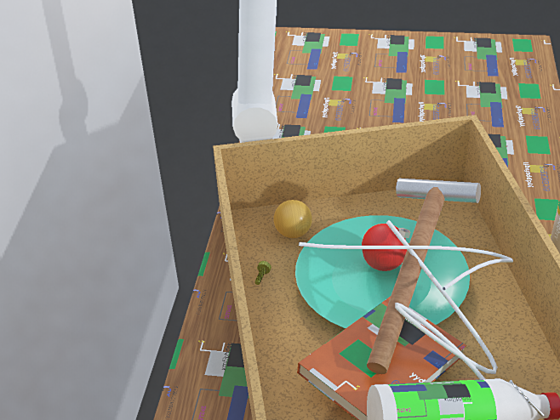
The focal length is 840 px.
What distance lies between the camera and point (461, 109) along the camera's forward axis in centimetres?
150.9

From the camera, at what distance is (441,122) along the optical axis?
49.88 inches

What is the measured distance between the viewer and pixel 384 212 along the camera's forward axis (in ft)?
4.238

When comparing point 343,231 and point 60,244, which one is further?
point 60,244

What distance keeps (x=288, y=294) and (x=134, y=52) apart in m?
0.884

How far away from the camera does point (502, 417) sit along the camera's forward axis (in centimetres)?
88.9

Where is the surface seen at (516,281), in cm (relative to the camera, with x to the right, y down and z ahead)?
(32.7, 10.0, 116.4)

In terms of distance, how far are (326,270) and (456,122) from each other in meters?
0.307

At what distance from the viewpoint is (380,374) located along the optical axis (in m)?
0.986

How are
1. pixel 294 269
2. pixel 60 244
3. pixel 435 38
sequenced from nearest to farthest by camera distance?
1. pixel 294 269
2. pixel 60 244
3. pixel 435 38

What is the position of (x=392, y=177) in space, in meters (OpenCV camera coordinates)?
(0.176, -0.051, 1.317)

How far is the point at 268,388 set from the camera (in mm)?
1037

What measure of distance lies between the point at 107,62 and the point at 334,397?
957mm

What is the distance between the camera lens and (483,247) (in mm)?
1221

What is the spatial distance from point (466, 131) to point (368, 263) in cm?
27.6

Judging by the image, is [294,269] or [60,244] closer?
[294,269]

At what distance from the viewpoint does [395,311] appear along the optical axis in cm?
101.0
